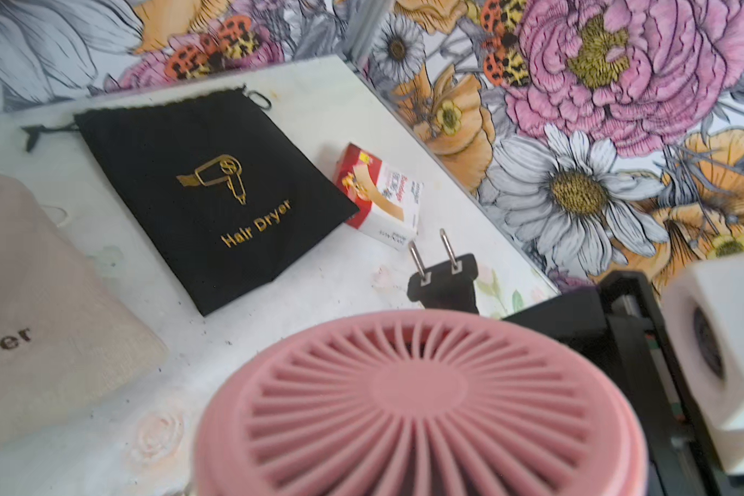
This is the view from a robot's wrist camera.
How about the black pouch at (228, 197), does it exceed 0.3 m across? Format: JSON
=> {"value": false}
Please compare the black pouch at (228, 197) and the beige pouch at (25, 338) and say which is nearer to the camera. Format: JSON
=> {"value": "beige pouch"}
